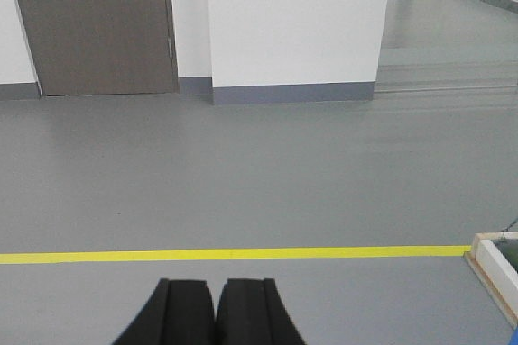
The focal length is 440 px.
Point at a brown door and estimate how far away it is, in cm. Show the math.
Position in the image: (98, 45)
Edges: (30, 48), (174, 45)
Size in pixels = sqrt((174 - 30)^2 + (48 - 45)^2) = 144 px
Actual size: about 90.2 cm
Depth = focal length * actual size / size in pixels = 440 * 90.2 / 144 = 275.6 cm
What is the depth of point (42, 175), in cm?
205.4
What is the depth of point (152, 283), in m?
1.368
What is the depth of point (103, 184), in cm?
194.9
